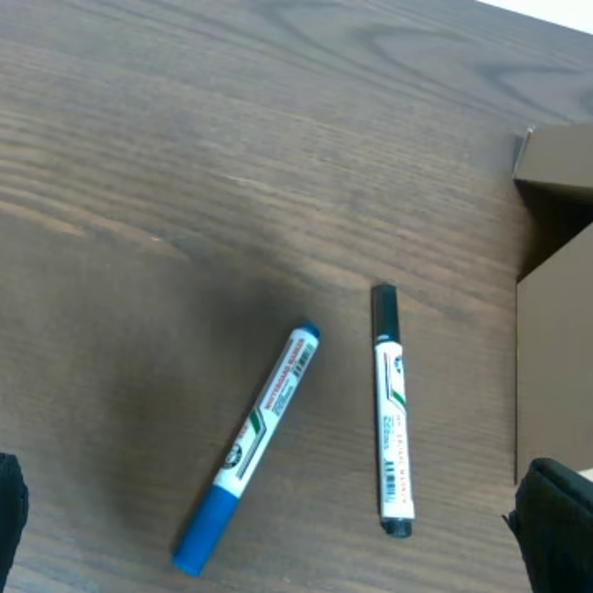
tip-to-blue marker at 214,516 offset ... 2.4 centimeters left; 12.8 centimeters down; 10.7 centimeters forward.
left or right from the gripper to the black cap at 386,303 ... Right.
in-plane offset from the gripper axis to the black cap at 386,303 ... 7.1 centimeters right; 7.1 centimeters down.
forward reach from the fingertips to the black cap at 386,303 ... 21.4 centimeters.
